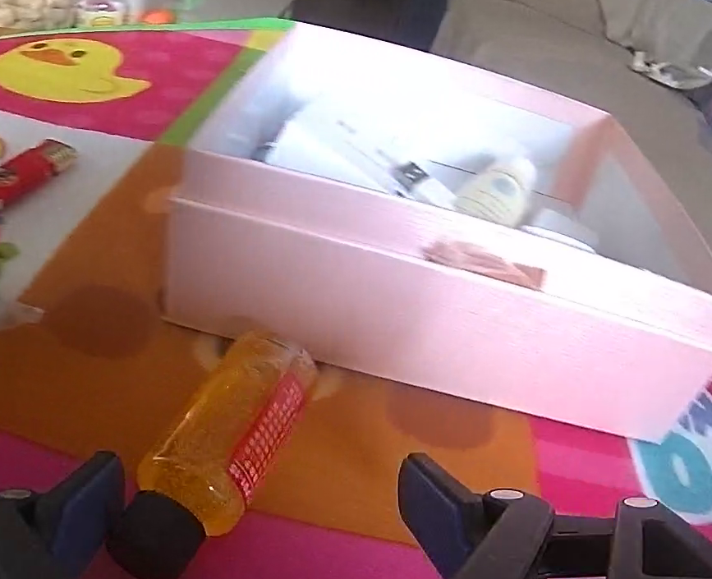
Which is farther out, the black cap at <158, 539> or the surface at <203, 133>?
The surface at <203, 133>.
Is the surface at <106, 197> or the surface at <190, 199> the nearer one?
The surface at <190, 199>.
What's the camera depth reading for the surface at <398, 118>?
0.357 m.
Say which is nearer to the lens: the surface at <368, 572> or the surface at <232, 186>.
The surface at <368, 572>.
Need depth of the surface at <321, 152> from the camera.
0.267 m.
